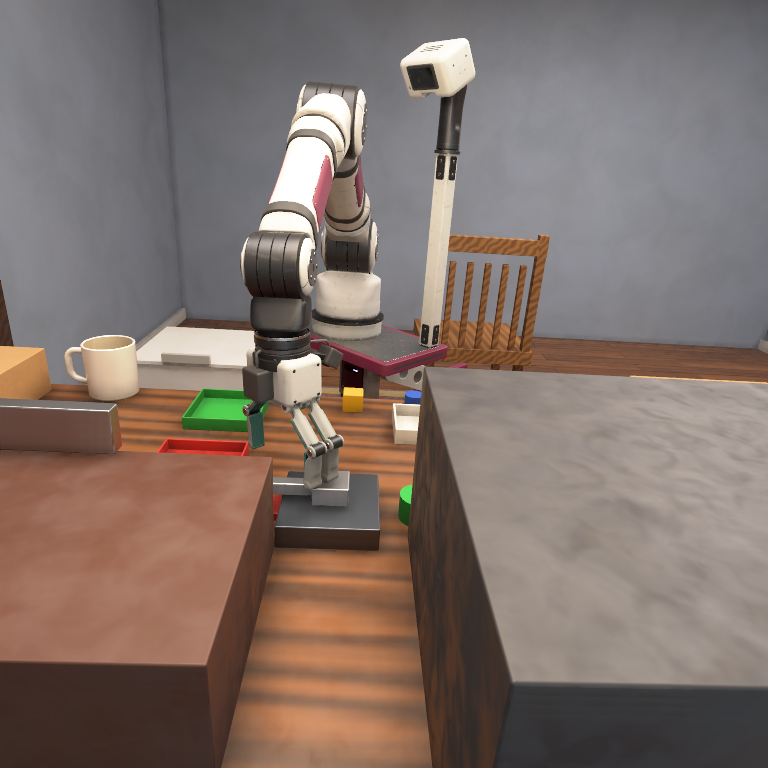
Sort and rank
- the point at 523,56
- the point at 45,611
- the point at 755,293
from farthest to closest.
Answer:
the point at 755,293
the point at 523,56
the point at 45,611

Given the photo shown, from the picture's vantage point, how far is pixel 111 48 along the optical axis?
2840mm

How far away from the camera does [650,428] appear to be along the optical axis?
469 millimetres

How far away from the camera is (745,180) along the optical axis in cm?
391.6

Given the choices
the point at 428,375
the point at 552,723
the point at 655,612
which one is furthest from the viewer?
the point at 428,375

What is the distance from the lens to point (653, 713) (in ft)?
0.78

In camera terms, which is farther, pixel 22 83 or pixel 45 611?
pixel 22 83

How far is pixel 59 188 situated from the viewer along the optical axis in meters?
2.42

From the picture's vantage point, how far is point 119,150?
9.802 ft

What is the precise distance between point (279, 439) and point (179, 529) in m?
0.41

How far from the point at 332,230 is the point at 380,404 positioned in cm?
36.4

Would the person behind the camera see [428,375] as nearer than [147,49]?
Yes

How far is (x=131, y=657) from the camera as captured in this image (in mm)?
342

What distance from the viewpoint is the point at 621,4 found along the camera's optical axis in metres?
3.49

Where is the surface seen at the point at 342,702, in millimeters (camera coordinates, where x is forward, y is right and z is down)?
(453, -34, 264)

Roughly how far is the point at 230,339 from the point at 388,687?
70.39 inches

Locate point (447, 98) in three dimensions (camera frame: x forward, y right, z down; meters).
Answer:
(1.011, 0.118, -0.529)

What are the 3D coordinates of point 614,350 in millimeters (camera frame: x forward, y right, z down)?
(4116, 1738, -253)

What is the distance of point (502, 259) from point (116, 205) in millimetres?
2591

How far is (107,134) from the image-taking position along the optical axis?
2.84 meters

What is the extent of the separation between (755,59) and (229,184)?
3.64 m

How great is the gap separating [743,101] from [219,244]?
3769 millimetres

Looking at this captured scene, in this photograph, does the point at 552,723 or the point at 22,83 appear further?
the point at 22,83
